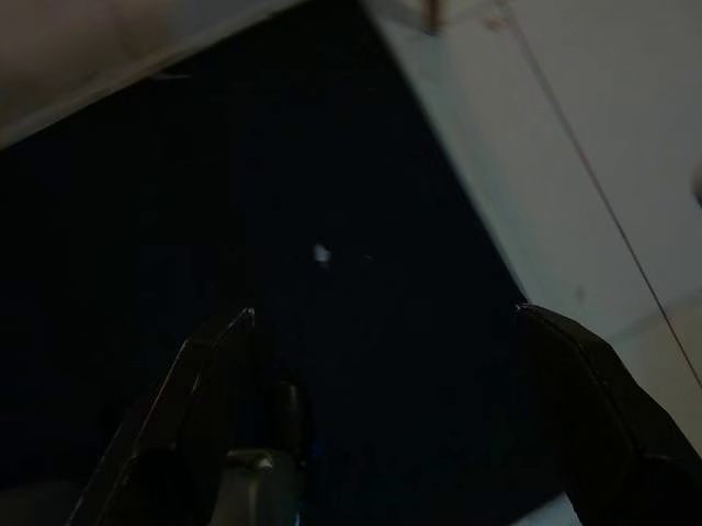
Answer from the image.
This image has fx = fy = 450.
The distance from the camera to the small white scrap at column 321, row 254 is 67 cm.
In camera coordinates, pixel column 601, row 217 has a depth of 68 cm.
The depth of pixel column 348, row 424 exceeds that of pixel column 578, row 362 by 56 cm.
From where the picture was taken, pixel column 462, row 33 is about 71 cm away.
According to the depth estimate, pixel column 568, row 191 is 68 cm from the camera.
